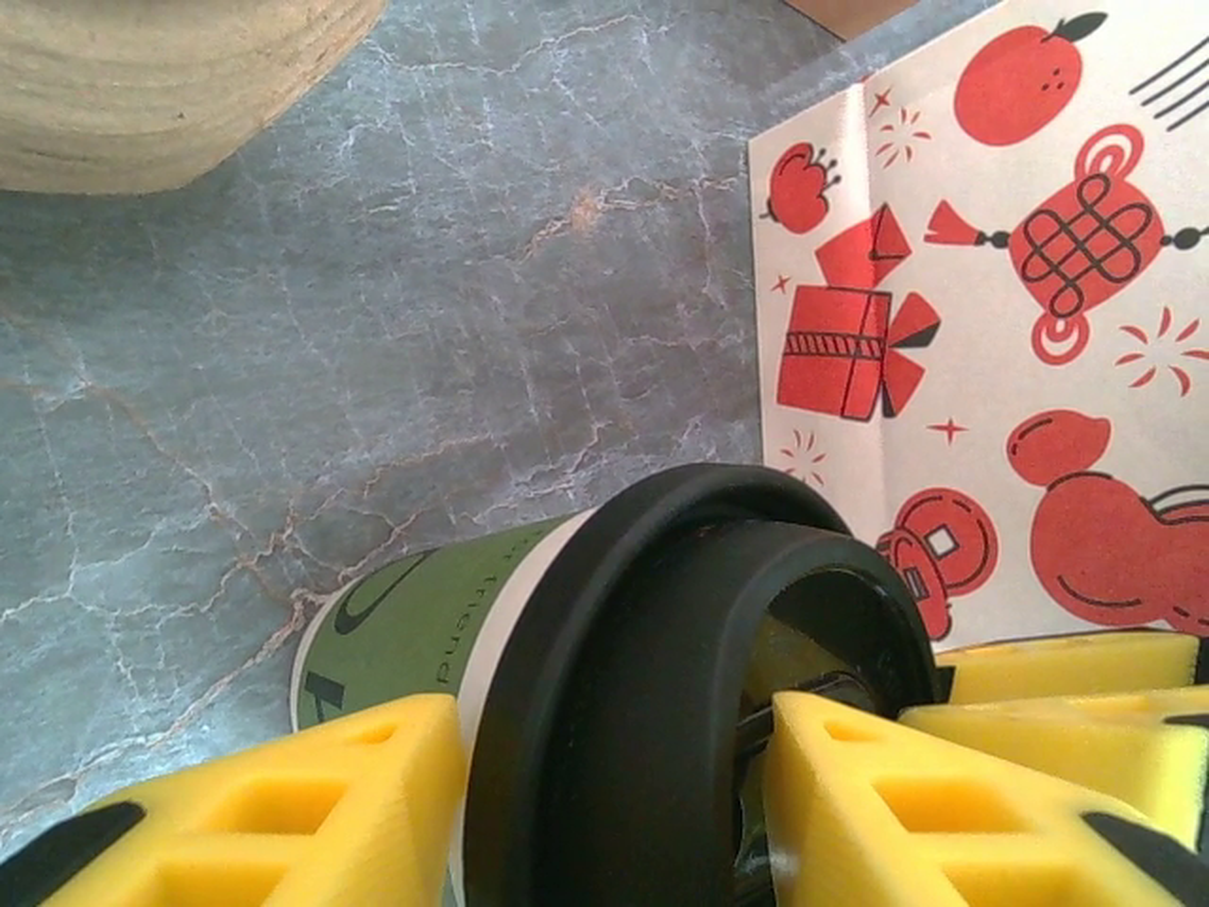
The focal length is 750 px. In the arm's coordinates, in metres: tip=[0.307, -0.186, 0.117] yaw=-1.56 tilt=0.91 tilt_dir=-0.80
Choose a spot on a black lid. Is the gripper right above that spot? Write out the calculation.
Black lid: at (624, 683)
Where the gripper would land: (345, 661)
Error right in the image ~ -0.008 m, after correcting for the viewing angle (in raw pixels, the point is right of the landing spot)
Error up in the image ~ 0.009 m, after correcting for the viewing angle (in raw pixels, the point is below the landing spot)
Image right, in the arm's axes = (cos(yaw), sin(yaw)) = (cos(-1.56), sin(-1.56)) = (0.011, -1.000)
Image up, in the arm's axes = (-sin(yaw), cos(yaw)) = (1.000, 0.011)
Move = error right * image right + error up * image up = -0.008 * (0.011, -1.000) + 0.009 * (1.000, 0.011) = (0.009, 0.008) m
Goal = tip + move = (0.307, -0.186) + (0.009, 0.008) = (0.316, -0.178) m
Length of the move = sqrt(0.009**2 + 0.008**2) = 0.012 m
Lined up (within 0.02 m)? 0.012 < 0.02, so yes
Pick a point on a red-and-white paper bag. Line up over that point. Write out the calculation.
Red-and-white paper bag: at (1002, 284)
Where the gripper would land: (345, 661)
Error right in the image ~ 0.169 m
Error up in the image ~ 0.100 m
Image right, in the arm's axes = (cos(yaw), sin(yaw)) = (cos(-1.56), sin(-1.56)) = (0.011, -1.000)
Image up, in the arm's axes = (-sin(yaw), cos(yaw)) = (1.000, 0.011)
Move = error right * image right + error up * image up = 0.169 * (0.011, -1.000) + 0.100 * (1.000, 0.011) = (0.102, -0.168) m
Goal = tip + move = (0.307, -0.186) + (0.102, -0.168) = (0.409, -0.354) m
Length of the move = sqrt(0.102**2 + (-0.168)**2) = 0.197 m
Lined up before the move (within 0.02 m)? 0.197 >= 0.02, so no
